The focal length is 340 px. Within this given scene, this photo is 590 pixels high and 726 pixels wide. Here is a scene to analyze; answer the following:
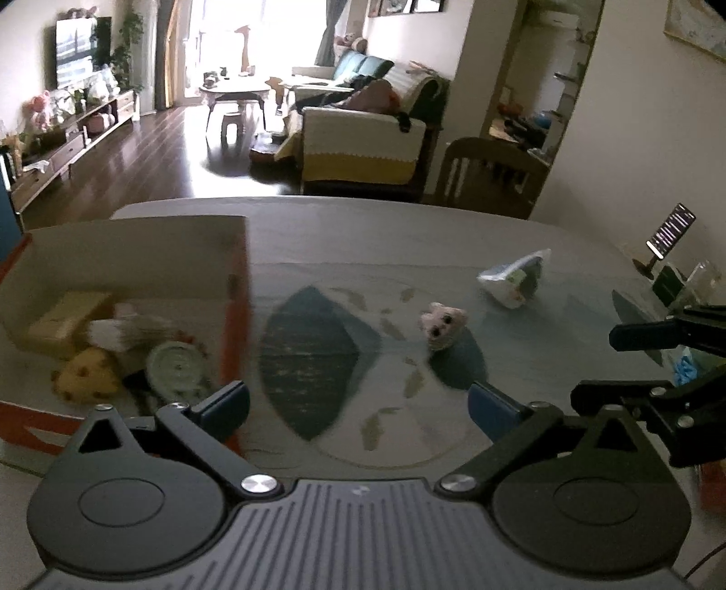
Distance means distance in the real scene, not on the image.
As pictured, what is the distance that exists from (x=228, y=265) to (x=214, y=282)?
2.9cm

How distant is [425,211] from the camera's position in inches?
23.14

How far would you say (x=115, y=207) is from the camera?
5.695 ft

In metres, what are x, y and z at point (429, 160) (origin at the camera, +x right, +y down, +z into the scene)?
(0.430, -0.883, 1.940)

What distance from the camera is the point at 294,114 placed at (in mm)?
2054

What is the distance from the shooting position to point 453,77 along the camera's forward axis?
1.620 meters

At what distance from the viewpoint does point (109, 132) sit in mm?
2358

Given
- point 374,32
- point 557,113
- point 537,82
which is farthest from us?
point 537,82

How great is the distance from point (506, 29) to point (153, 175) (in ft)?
8.488

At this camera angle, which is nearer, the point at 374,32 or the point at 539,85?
the point at 374,32

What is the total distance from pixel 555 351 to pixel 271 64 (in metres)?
4.582

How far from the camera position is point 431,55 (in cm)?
182.1

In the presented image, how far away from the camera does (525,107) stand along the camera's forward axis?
3.774m

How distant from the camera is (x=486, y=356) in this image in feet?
1.197

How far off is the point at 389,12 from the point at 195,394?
363.9 centimetres

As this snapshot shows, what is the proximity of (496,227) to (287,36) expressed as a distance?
433.3 centimetres

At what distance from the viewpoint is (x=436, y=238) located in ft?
1.724

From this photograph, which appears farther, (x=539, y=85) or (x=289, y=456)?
(x=539, y=85)

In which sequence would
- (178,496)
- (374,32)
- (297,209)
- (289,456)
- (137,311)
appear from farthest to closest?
1. (374,32)
2. (297,209)
3. (137,311)
4. (289,456)
5. (178,496)

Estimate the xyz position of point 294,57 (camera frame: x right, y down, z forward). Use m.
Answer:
(-0.834, -3.152, 3.472)

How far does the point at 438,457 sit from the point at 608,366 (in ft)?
1.022

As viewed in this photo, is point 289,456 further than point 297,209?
No

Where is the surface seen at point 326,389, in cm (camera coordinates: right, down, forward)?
(-3.1, 7.8, 30.6)
